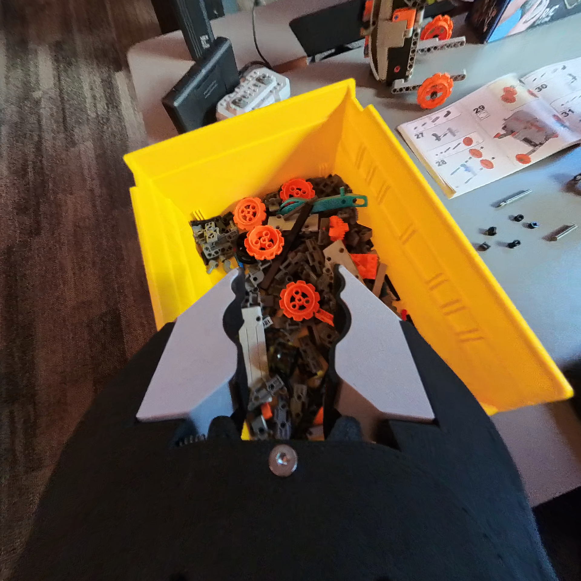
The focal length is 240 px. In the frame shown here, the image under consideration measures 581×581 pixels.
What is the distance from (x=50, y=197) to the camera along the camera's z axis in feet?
4.05

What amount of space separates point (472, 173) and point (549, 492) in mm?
324

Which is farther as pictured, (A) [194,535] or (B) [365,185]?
(B) [365,185]

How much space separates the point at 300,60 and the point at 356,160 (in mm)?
275

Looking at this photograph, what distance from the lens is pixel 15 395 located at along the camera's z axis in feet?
3.14

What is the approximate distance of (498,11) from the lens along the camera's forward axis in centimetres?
33.0

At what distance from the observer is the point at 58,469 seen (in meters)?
0.05

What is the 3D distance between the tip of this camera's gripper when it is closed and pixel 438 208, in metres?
0.12

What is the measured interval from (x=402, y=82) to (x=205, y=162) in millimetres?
301

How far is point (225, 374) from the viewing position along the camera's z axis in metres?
0.07

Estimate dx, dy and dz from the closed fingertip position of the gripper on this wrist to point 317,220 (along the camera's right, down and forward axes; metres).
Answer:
(0.030, -0.061, 0.111)

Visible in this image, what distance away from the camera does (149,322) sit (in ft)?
3.30

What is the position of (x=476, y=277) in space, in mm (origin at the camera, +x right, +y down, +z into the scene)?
(125, -8, 164)

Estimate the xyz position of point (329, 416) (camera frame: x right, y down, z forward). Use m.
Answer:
(0.034, 0.110, 0.214)

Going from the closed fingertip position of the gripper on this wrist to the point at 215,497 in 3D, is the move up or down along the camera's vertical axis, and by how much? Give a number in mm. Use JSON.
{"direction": "down", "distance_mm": 53}

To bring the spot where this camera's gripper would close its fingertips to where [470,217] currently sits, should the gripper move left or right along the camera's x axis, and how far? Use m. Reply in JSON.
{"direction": "right", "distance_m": 0.209}

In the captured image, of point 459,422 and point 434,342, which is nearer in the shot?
point 459,422

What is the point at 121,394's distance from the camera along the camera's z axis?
6.7 cm

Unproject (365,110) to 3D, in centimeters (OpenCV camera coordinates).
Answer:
(6.5, -15.6, 21.1)

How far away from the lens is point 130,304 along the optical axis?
3.400ft

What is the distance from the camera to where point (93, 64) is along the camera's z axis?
1532 millimetres

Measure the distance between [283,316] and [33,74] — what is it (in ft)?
8.14

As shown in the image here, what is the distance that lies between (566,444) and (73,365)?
1355 millimetres

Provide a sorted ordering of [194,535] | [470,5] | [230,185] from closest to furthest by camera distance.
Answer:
[194,535]
[230,185]
[470,5]

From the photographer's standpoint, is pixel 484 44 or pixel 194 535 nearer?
pixel 194 535

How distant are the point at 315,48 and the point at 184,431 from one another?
20.99 inches

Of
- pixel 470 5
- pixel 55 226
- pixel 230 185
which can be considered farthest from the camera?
pixel 55 226
